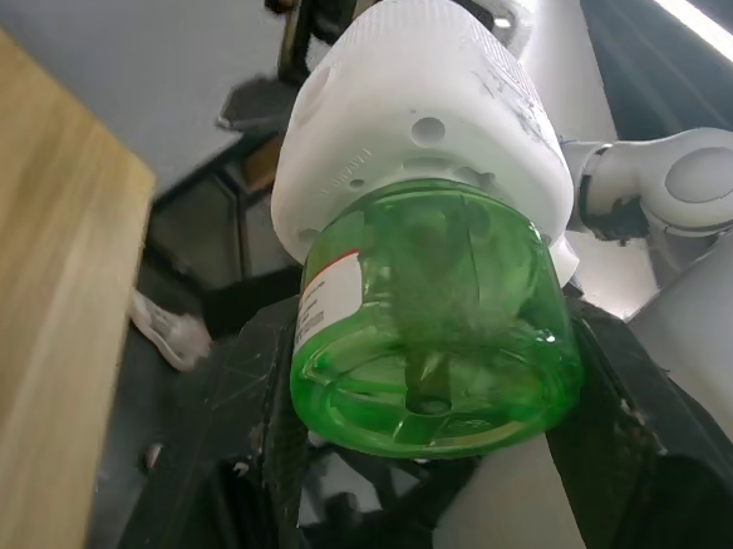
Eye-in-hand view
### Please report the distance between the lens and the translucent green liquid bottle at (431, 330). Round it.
6 cm

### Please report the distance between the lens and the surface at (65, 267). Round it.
43 cm

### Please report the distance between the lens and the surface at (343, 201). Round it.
9 cm

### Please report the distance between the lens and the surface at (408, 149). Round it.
8 cm

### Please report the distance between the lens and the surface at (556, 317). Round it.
7 cm

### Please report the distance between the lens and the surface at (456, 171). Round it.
8 cm

